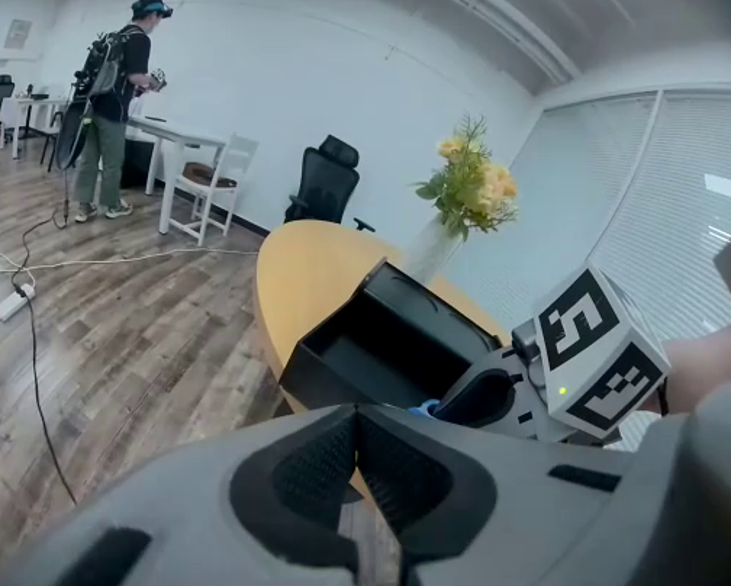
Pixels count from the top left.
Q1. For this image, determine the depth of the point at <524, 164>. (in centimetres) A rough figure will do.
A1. approx. 143 cm

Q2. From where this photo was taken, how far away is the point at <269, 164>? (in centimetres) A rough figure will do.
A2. approx. 179 cm

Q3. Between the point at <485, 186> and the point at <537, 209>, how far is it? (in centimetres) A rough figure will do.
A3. approx. 135 cm

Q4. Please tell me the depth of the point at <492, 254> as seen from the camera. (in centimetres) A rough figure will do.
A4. approx. 144 cm

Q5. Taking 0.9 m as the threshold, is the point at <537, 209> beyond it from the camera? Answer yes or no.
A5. yes

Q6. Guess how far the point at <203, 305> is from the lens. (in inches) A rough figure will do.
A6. approx. 40 in

